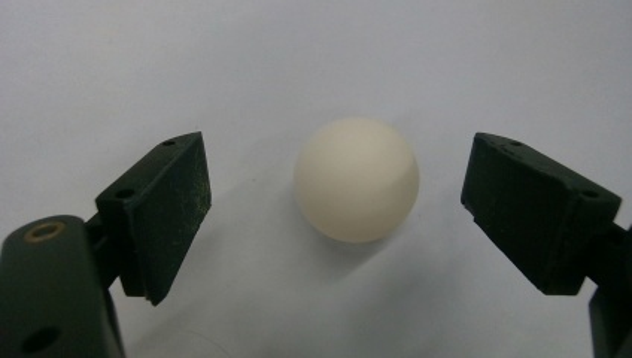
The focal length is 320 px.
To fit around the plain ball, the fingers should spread 3.7 centimeters.
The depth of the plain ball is 8.9 centimeters.
